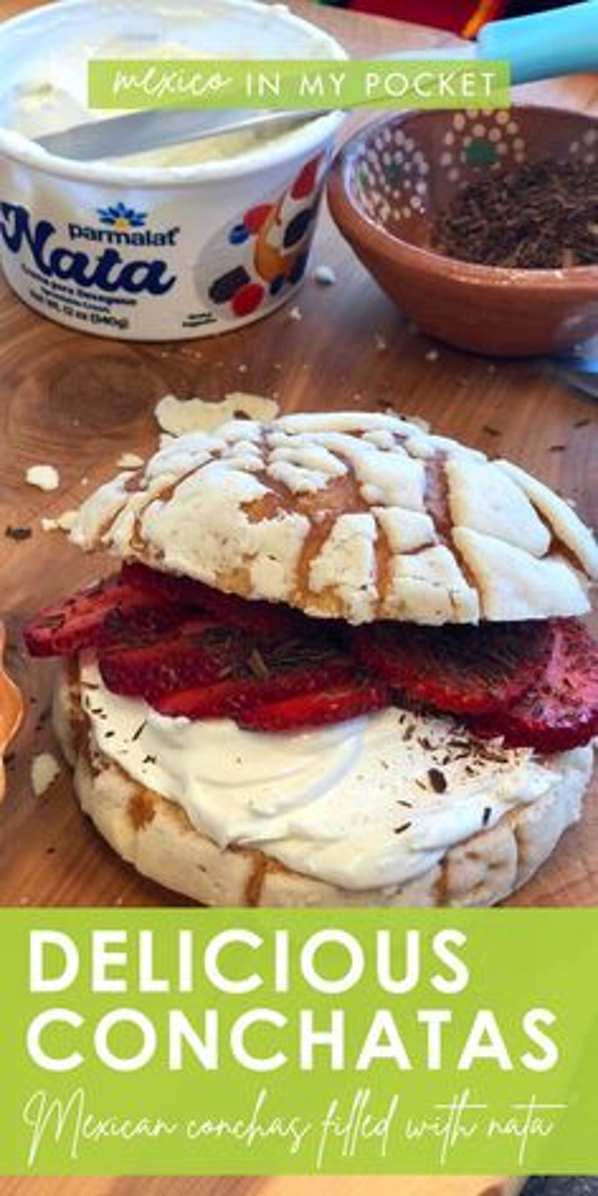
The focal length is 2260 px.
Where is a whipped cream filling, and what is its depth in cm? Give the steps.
Pixel: (320, 784)
Endpoints: (97, 743), (543, 794)
Apparent size = √((543 − 97)² + (794 − 743)²) = 449 px
Real size ≈ 8.6 cm
Distance from the camera = focal length × real size ÷ apparent size = 2260 × 8.6 ÷ 449 = 43.3 cm
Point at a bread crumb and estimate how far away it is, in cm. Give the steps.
Pixel: (211, 411)
Endpoints: (155, 416), (277, 406)
Apparent size = √((277 − 155)² + (416 − 406)²) = 122 px
Real size ≈ 3.0 cm
Distance from the camera = focal length × real size ÷ apparent size = 2260 × 3.0 ÷ 122 = 55.6 cm
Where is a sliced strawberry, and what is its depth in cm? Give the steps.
Pixel: (257, 677)
Endpoints: (153, 703), (345, 655)
Apparent size = √((345 − 153)² + (703 − 655)²) = 198 px
Real size ≈ 3.8 cm
Distance from the camera = focal length × real size ÷ apparent size = 2260 × 3.8 ÷ 198 = 43.4 cm
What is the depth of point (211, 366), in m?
0.576
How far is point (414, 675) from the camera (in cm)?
43.7
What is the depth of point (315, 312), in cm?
60.0
